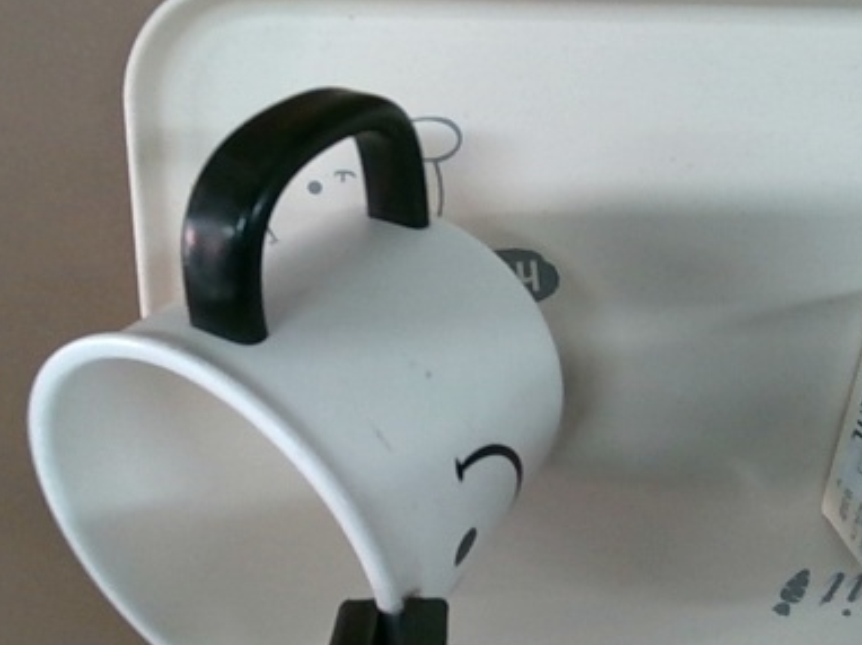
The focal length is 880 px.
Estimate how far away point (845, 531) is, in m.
0.238
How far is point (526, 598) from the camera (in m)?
0.273
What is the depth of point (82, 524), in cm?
17.8
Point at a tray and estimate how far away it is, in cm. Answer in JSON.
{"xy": [705, 163], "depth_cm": 23.2}
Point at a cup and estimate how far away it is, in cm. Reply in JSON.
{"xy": [253, 463], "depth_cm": 20.9}
